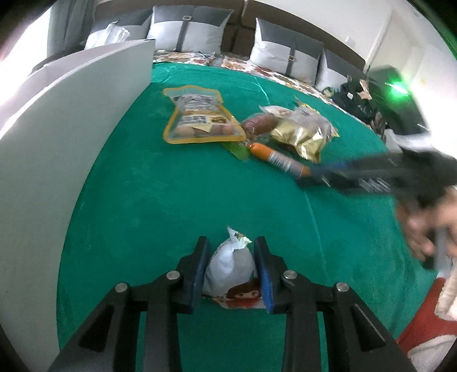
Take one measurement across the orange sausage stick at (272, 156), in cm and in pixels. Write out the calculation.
True size: about 7.4 cm
Endpoints: (250, 145), (308, 175)
Size in pixels = sqrt((308 - 250)^2 + (175 - 145)^2) = 65 px
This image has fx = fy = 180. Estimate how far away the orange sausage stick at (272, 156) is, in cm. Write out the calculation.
Distance = focal length * true size / size in pixels = 180 * 7.4 / 65 = 20.5 cm
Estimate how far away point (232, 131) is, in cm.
19.5
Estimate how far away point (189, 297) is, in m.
0.07
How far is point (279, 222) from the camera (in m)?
0.16
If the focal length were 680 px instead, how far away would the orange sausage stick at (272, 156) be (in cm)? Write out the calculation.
Distance = focal length * true size / size in pixels = 680 * 7.4 / 65 = 77.4 cm
